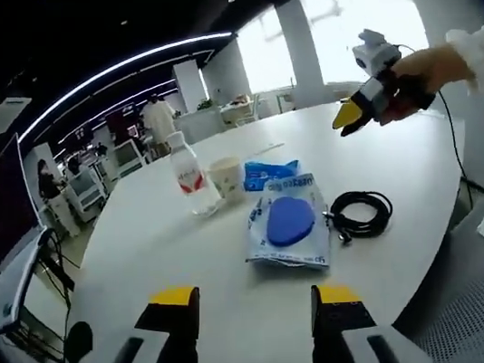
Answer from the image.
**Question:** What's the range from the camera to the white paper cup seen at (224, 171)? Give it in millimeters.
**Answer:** 354 mm.

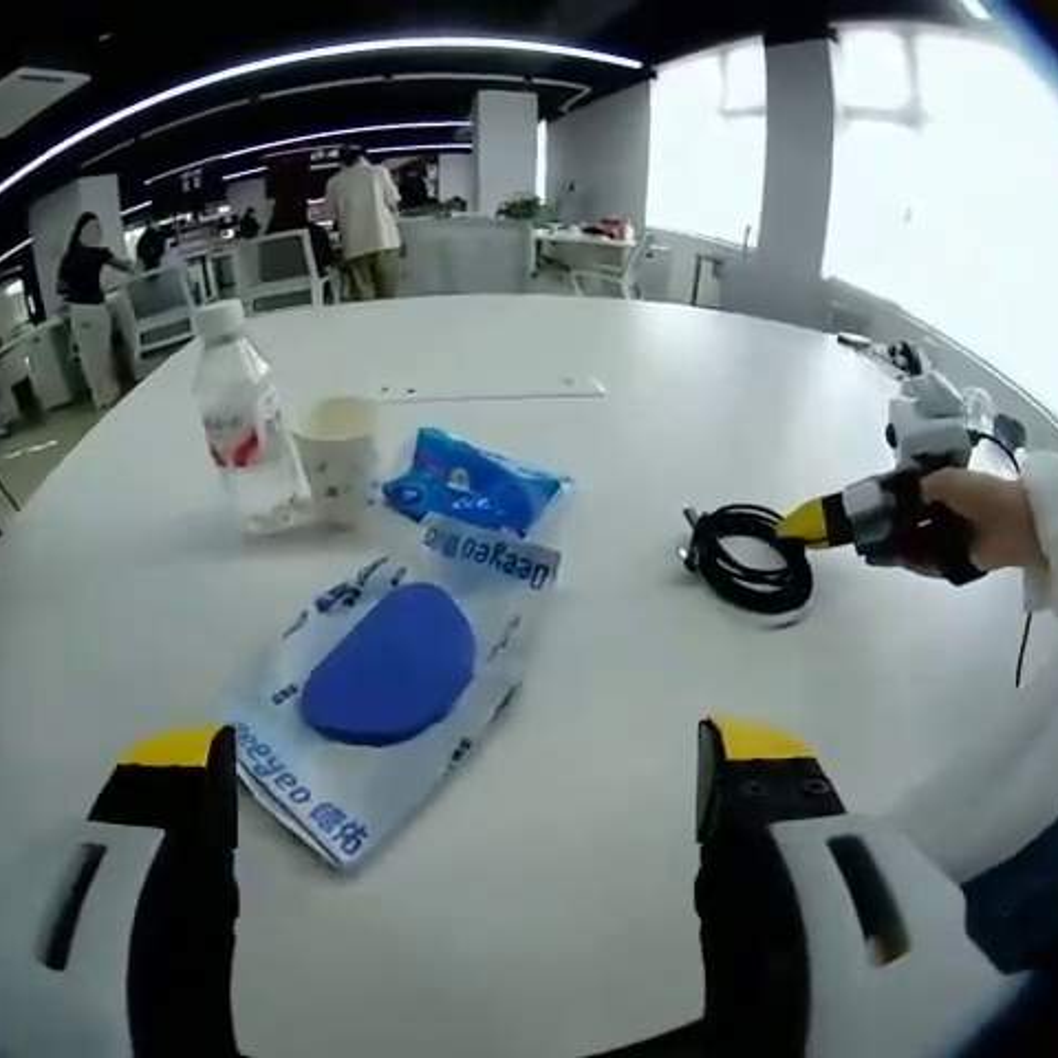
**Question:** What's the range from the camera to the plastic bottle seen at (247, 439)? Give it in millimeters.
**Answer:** 287 mm.

